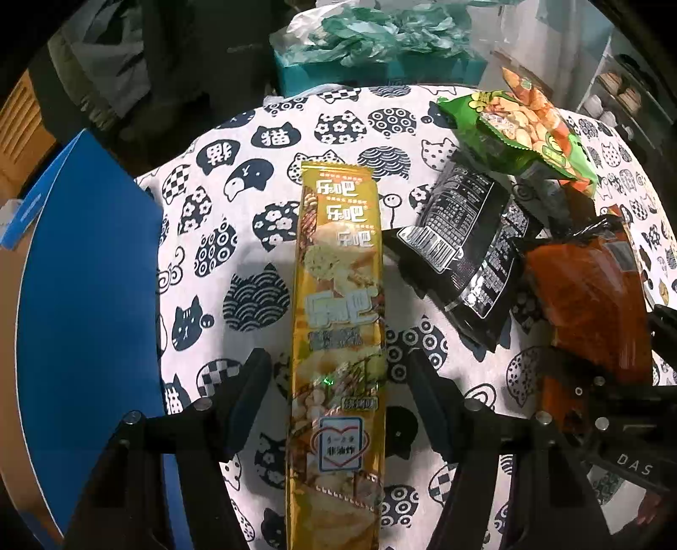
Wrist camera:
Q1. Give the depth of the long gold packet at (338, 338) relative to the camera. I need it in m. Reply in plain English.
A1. Measured from the camera, the long gold packet at (338, 338) is 0.103 metres away.

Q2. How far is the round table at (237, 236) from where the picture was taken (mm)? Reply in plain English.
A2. Looking through the camera, the round table at (237, 236) is about 151 millimetres away.

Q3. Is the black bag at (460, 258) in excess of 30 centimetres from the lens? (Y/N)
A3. N.

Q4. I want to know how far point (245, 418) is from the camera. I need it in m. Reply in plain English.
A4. Looking through the camera, point (245, 418) is about 0.080 metres away.

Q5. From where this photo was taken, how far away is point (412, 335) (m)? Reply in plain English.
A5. The distance from the camera to point (412, 335) is 0.138 metres.

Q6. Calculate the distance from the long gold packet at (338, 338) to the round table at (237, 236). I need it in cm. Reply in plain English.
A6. The segment joining the long gold packet at (338, 338) and the round table at (237, 236) has a length of 9.4 centimetres.

